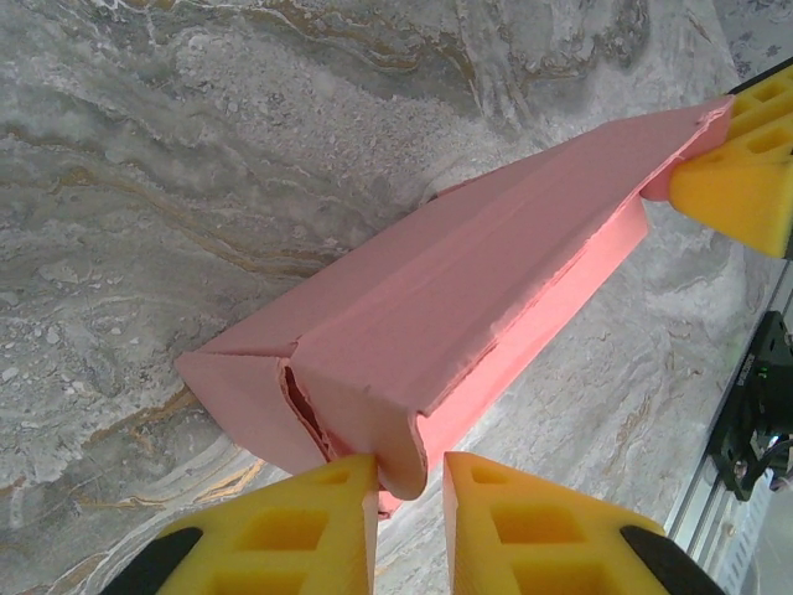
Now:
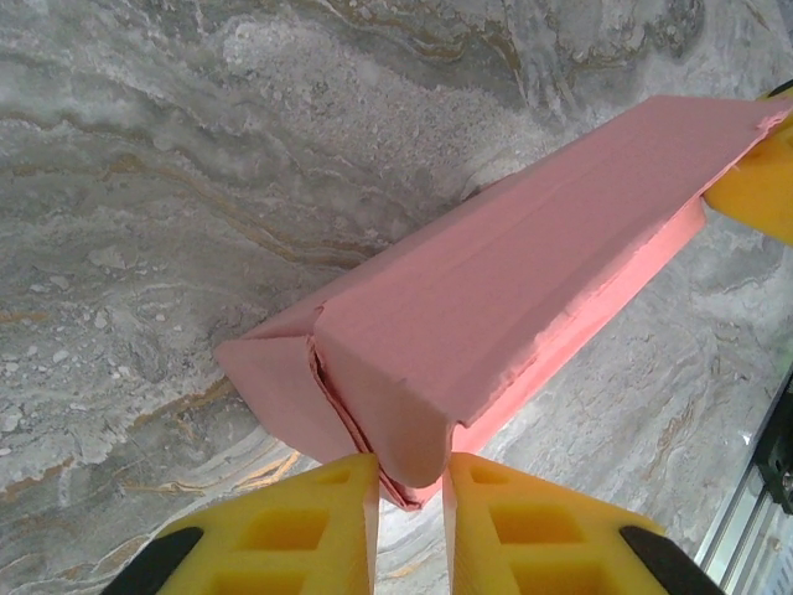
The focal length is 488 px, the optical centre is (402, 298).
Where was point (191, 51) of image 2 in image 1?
[143, 63]
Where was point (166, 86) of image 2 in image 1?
[118, 98]
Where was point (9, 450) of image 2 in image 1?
out of view
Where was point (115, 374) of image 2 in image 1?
[69, 390]
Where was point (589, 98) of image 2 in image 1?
[542, 107]
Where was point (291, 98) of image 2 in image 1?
[247, 109]
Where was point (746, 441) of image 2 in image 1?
[700, 433]
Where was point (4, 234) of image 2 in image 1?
out of view
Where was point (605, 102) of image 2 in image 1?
[558, 110]
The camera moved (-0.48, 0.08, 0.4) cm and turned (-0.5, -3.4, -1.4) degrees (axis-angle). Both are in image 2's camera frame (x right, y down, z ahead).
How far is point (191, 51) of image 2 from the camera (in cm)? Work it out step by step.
Match in image 1: (143, 63)
Lens distortion: small
Corrected for the turn = (143, 63) rotated by (0.5, 3.4, 1.4) degrees = (184, 59)
Parallax in y = 59 − 51 = 8 px, too small to triangulate
Estimated depth ≈ 18.4 cm
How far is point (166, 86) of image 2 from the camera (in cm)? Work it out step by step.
Match in image 1: (118, 98)
Lens distortion: small
Corrected for the turn = (118, 98) rotated by (0.5, 3.4, 1.4) degrees = (159, 93)
Parallax in x = 159 − 166 = -7 px, too small to triangulate
Estimated depth ≈ 17.9 cm
